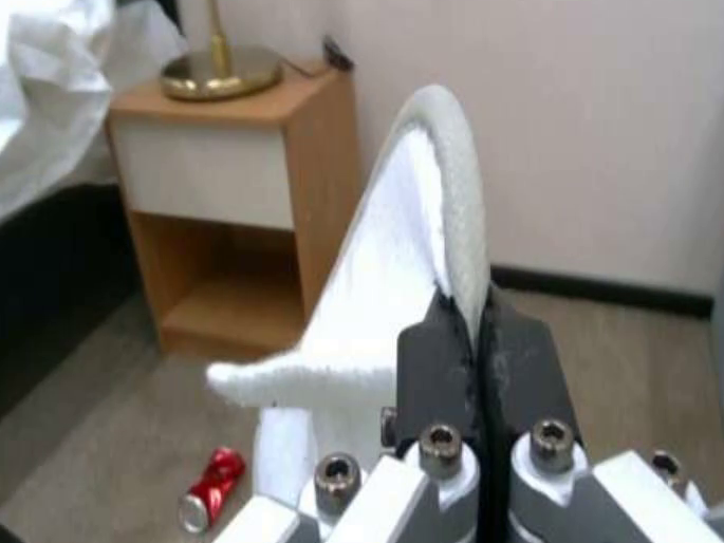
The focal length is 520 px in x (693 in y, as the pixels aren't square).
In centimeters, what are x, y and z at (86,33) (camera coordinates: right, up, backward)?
(-53.6, 34.9, -109.3)

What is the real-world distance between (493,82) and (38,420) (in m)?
1.09

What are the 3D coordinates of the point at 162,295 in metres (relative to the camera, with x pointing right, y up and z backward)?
(-0.439, -0.042, -1.194)

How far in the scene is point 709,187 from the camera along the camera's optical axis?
101.7 cm

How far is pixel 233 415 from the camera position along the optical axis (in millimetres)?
1061

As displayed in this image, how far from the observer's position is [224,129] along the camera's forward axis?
92.5cm

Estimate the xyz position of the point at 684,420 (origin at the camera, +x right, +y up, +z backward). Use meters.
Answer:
(0.623, -0.216, -0.922)

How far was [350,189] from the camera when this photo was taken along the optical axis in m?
1.19

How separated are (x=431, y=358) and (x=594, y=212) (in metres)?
1.16

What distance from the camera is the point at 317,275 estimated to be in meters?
1.06

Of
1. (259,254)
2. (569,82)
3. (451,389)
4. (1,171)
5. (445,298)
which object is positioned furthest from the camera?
(259,254)

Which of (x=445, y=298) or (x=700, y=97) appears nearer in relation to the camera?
(x=445, y=298)

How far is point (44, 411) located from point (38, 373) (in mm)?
128

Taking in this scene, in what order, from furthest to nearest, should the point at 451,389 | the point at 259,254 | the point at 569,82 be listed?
the point at 259,254
the point at 569,82
the point at 451,389

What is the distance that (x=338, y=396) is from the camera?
0.16 meters

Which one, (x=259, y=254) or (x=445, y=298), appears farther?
(x=259, y=254)

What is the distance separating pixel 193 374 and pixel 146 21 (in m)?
0.61

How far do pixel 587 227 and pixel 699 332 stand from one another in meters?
0.31

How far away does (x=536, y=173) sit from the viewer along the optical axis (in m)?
1.16

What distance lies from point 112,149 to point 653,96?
3.475ft

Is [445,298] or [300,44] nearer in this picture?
[445,298]

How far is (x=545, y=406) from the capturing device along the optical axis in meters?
0.09

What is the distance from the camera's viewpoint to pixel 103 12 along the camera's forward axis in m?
1.13
